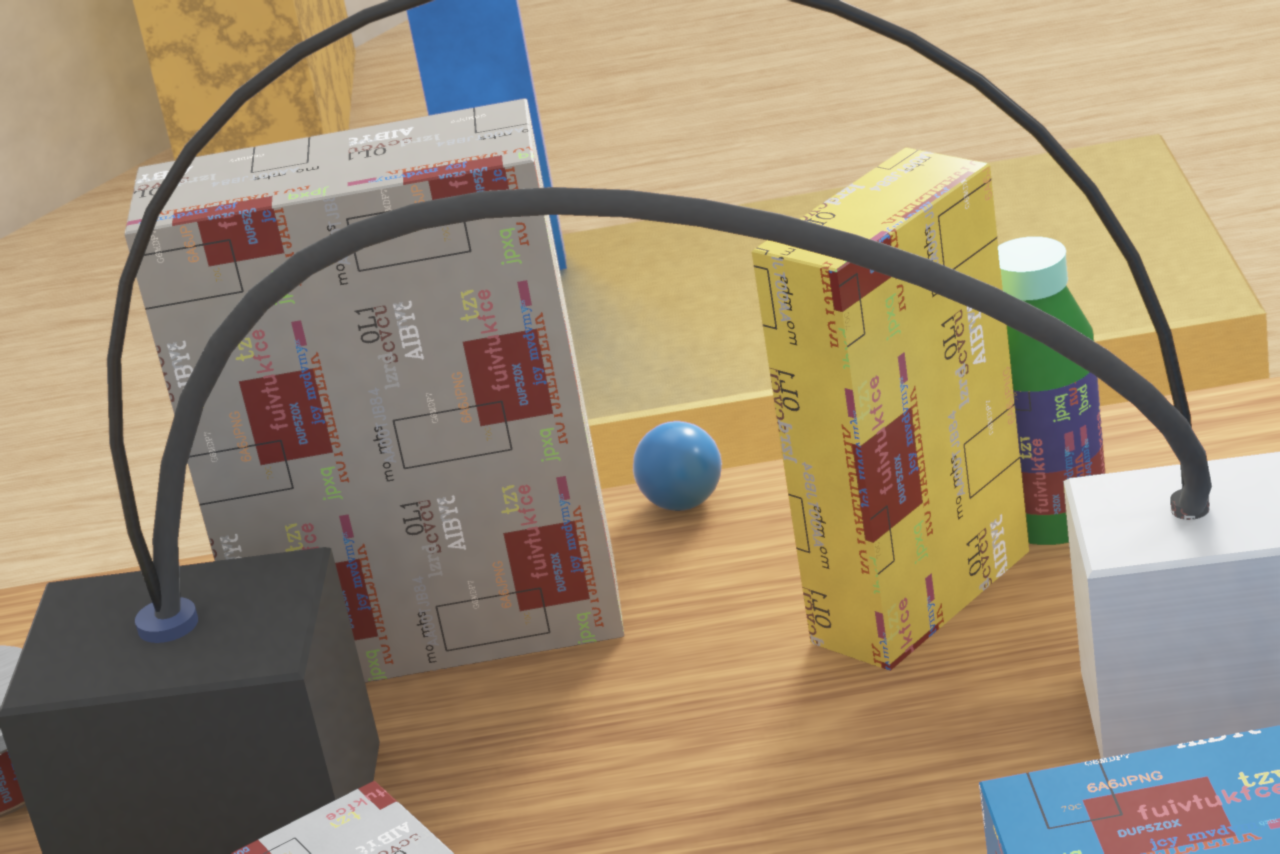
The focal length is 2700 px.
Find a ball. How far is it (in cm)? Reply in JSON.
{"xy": [677, 466], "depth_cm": 117.2}
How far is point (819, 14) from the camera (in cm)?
389.1
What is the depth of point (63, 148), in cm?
369.3
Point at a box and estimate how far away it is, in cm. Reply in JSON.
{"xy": [894, 412], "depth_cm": 102.6}
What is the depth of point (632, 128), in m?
3.635
